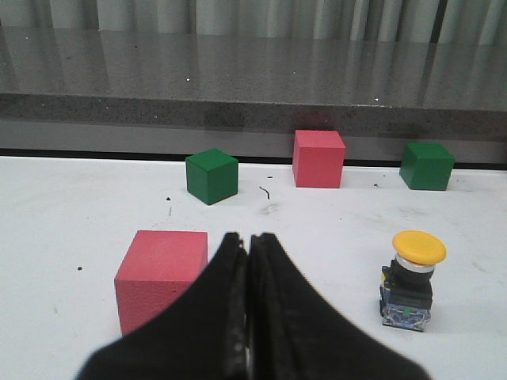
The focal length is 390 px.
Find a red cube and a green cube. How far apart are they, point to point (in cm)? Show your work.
Red cube: at (319, 150), depth ≈ 49.8 cm
Green cube: at (211, 169), depth ≈ 45.8 cm
Gap across the image ≈ 13.6 cm
Depth gap = 49.8 − 45.8 = 4.0 cm
Total distance = √(gap across the image² + depth gap²) = √(13.6² + 4.0²) = 14.2 cm
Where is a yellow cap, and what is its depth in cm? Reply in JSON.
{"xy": [420, 247], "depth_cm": 29.4}
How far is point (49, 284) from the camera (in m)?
0.350
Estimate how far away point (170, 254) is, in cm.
29.9
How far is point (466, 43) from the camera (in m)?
1.131
